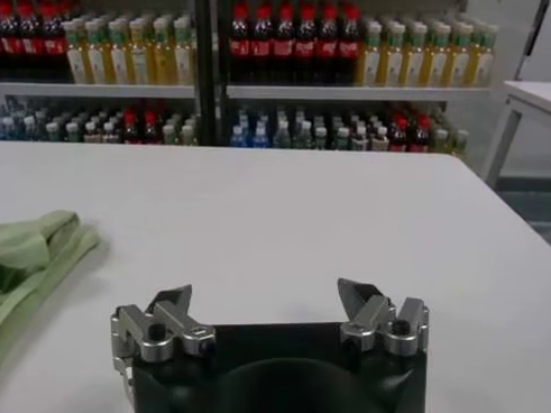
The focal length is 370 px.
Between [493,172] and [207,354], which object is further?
[493,172]

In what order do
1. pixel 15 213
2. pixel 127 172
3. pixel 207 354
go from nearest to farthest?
pixel 207 354 < pixel 15 213 < pixel 127 172

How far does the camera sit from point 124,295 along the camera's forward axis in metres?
0.326

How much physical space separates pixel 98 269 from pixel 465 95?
1.276m

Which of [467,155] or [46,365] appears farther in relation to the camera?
[467,155]

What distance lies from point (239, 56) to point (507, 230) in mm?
1002

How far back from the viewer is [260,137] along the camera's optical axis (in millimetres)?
1326

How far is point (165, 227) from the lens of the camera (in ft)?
1.374

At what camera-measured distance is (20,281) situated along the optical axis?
321 mm

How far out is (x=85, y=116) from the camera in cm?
141.7

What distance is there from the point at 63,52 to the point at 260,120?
70.7 cm

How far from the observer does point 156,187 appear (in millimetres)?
494

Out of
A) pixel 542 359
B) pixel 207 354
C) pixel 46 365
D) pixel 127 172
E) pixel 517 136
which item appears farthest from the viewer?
pixel 517 136

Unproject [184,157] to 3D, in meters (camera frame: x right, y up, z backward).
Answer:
(-0.143, 0.076, -0.577)

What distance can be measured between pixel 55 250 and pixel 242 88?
3.240 ft

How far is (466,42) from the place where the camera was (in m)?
1.203

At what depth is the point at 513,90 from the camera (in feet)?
3.542

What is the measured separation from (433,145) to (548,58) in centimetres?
91.1

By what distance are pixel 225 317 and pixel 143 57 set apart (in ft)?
3.744

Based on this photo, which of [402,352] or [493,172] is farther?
[493,172]

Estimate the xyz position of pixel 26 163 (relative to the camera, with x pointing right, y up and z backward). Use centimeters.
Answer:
(-37.5, 6.5, -54.0)

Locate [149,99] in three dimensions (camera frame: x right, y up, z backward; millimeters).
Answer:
(-497, 422, -1446)

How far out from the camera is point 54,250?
35.7 centimetres
